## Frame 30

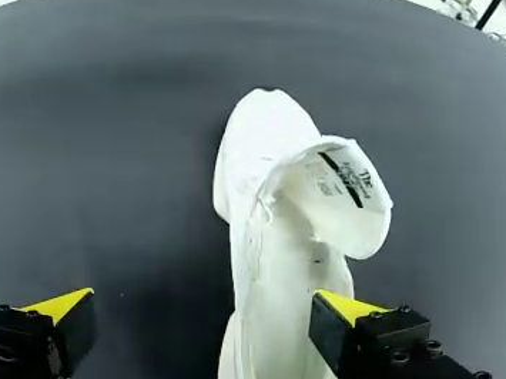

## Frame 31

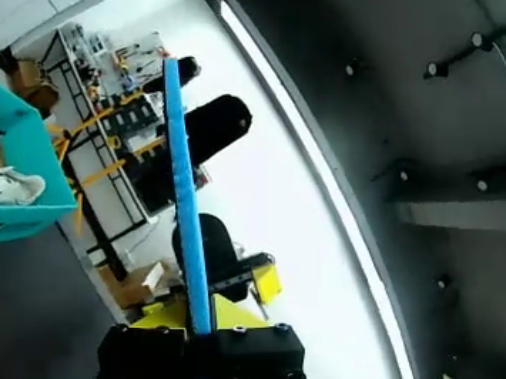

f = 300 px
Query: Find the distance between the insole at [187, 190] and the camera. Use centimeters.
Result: 10 cm.
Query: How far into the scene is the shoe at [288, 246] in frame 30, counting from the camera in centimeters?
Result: 18 cm.
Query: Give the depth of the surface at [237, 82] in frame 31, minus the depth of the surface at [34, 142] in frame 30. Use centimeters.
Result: 308 cm.
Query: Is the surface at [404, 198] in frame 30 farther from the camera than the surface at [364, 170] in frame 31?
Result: No.
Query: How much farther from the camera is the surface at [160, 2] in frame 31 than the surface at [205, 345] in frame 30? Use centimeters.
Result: 285 cm.
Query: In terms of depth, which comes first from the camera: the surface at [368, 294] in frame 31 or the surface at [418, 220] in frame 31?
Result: The surface at [418, 220] in frame 31.
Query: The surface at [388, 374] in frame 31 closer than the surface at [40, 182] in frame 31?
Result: No.
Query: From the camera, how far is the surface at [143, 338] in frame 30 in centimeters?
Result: 23 cm.
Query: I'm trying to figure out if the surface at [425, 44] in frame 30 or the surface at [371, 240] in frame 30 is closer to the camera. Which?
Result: The surface at [371, 240] in frame 30.
